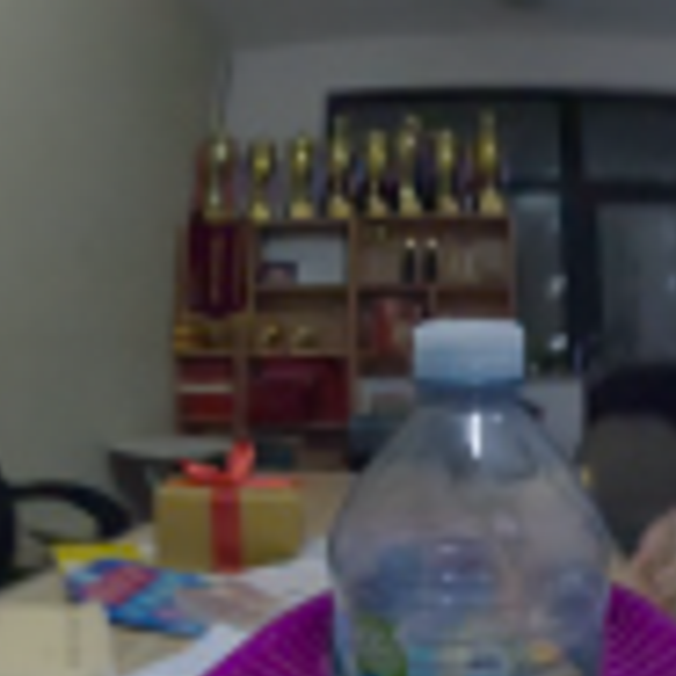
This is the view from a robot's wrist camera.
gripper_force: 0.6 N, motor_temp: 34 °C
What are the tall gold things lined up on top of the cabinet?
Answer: They look like a row of trophies.
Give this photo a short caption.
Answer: Plastic bottle in an office with trophies
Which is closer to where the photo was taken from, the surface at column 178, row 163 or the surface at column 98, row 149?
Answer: the surface at column 98, row 149
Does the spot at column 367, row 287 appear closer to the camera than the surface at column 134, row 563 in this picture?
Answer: no
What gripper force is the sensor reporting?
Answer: 0.6 N
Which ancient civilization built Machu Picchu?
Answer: Machu Picchu was built by the Inca.
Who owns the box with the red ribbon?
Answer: I can't tell from the photo who owns it.
